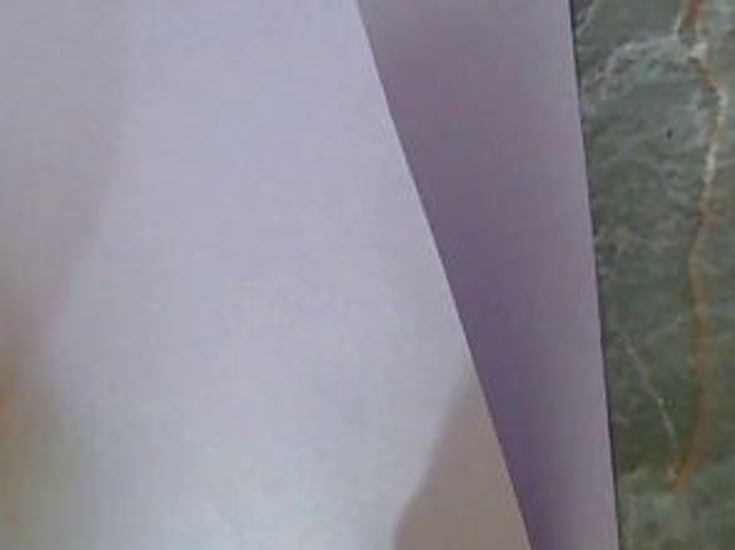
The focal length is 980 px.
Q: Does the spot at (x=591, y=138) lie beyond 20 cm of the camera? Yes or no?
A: no
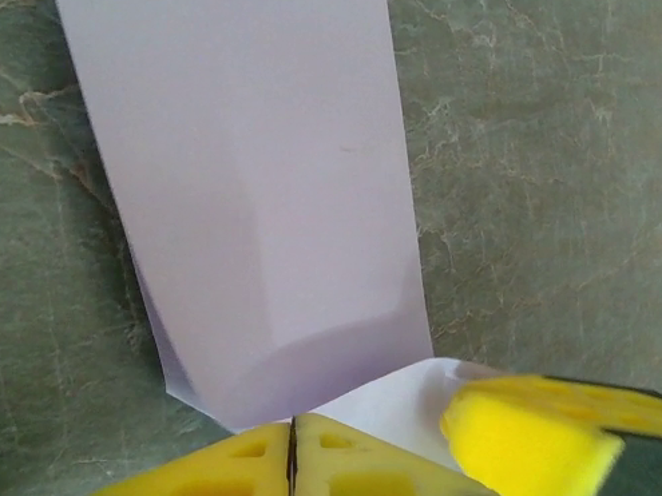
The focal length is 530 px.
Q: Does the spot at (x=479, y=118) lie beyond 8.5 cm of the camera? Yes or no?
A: yes
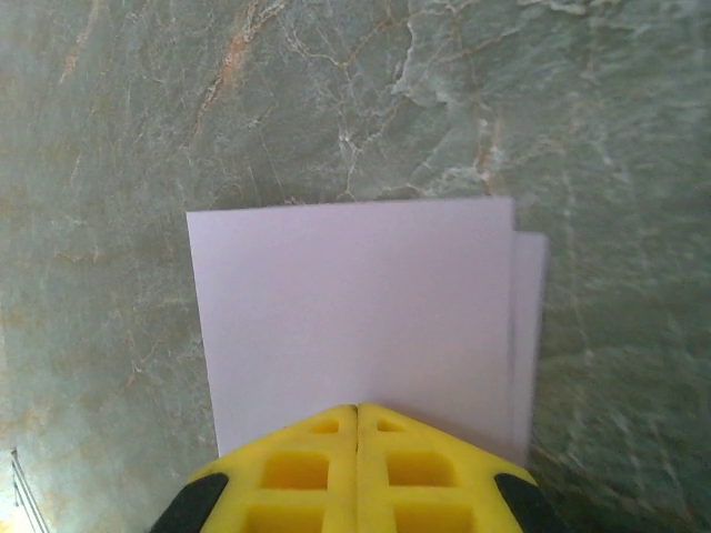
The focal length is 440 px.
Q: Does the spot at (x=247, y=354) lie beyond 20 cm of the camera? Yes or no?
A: no
